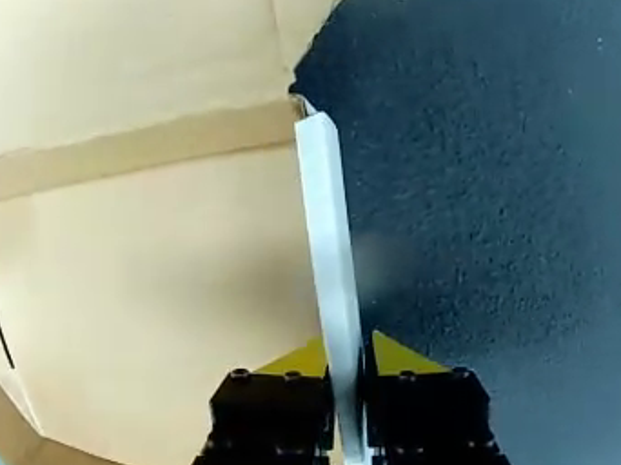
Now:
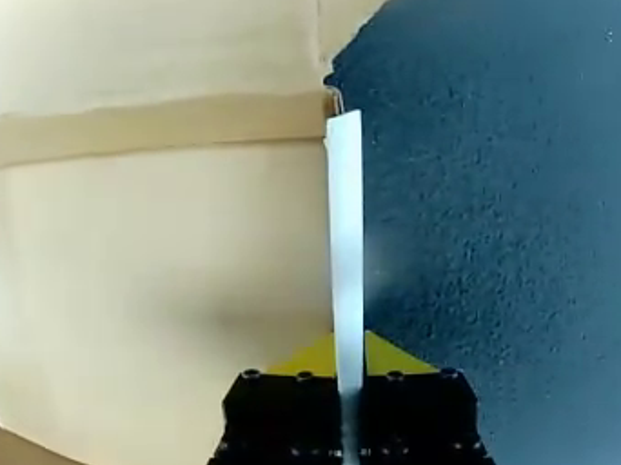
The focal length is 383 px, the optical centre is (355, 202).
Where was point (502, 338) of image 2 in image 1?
[502, 334]
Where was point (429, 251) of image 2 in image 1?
[417, 253]
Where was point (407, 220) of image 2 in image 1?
[392, 224]
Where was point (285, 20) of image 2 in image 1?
[248, 35]
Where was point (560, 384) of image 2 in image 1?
[569, 375]
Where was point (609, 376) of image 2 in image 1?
out of view
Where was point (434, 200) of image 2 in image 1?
[418, 202]
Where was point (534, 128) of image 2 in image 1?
[520, 114]
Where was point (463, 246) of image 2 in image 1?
[453, 245]
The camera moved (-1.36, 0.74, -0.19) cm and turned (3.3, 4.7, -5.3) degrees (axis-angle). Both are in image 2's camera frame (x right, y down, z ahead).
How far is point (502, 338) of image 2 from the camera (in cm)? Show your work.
Same point in image 1: (502, 334)
Lens distortion: too large to triangulate
Depth ~ 10.6 cm
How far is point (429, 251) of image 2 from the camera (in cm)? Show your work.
Same point in image 1: (417, 253)
Lens distortion: small
Without the rotation = (417, 253) rotated by (-3.3, -4.7, 5.3) degrees = (380, 279)
Parallax in x = 380 - 429 = -49 px
Pixels from centre = 380 - 355 = 25 px
Depth = (focal length * move right - pixels from centre * move ahead) / parallax = (383 * (-1.36) - 25 * (-0.19)) / (-49) = (-520.88 - (-4.75)) / (-49) = -516.13 / (-49) = 10.5 cm
